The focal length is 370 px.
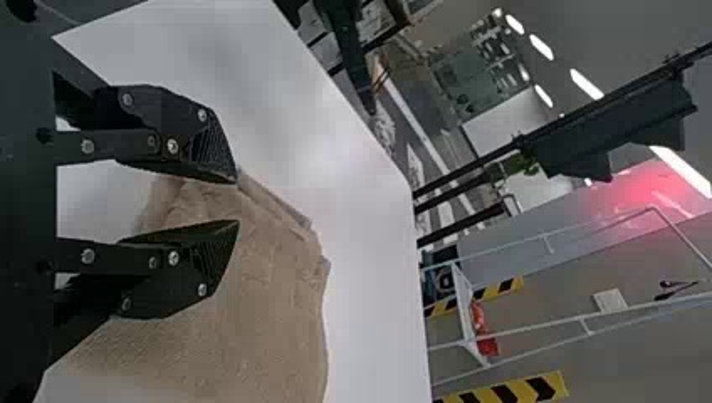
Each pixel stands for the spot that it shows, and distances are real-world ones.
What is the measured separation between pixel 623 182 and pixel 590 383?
1.287 metres

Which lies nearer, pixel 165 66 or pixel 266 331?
pixel 266 331

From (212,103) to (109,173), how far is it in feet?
0.535

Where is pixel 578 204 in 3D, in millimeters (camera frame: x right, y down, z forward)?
(1444, 27, 2409)

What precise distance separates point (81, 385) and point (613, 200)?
271.0 cm

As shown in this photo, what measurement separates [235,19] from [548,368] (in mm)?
2119

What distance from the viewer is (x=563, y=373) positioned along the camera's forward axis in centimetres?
183.7

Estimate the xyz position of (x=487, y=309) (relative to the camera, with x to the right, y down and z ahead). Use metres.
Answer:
(0.809, 0.703, 2.325)

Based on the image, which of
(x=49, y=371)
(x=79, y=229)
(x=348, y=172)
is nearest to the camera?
(x=49, y=371)

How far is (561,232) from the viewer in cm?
226.4

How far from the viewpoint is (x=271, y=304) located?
1.077 ft

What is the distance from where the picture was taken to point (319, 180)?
54.1cm

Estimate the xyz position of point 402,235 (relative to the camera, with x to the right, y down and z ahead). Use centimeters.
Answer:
(8.2, 7.2, 73.1)

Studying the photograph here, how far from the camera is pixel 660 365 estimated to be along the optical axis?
1.638 metres

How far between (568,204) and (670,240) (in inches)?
23.77

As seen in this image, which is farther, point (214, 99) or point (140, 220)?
point (214, 99)

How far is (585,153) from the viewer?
194.4cm

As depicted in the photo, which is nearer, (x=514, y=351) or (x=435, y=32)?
(x=514, y=351)

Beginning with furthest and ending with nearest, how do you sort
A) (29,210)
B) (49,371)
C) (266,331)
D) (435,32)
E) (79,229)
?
(435,32) > (266,331) > (79,229) > (49,371) > (29,210)

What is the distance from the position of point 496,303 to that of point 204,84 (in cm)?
232.2

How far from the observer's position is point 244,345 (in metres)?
0.288

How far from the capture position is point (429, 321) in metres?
2.508

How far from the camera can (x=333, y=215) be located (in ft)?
1.731
